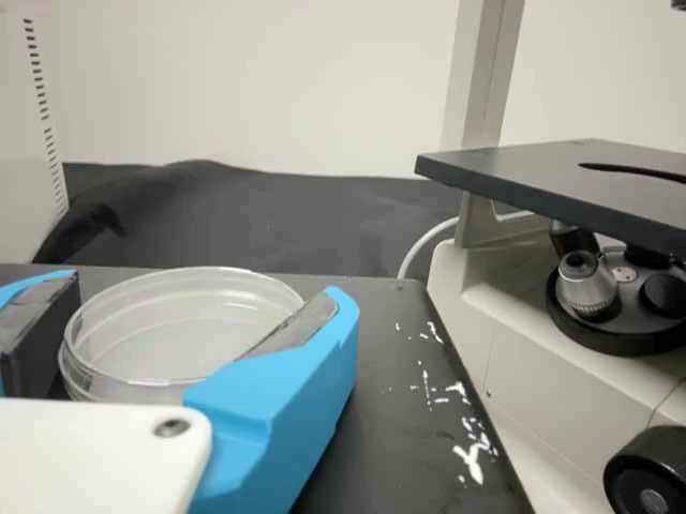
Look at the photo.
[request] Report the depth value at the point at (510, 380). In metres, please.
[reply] 0.324 metres
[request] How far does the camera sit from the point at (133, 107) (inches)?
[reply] 39.8 inches
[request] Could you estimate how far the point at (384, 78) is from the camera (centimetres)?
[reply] 92.9 centimetres
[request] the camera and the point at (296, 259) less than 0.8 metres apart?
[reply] Yes
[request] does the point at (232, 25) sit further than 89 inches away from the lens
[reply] No
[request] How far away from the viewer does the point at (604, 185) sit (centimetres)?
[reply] 24.3 centimetres
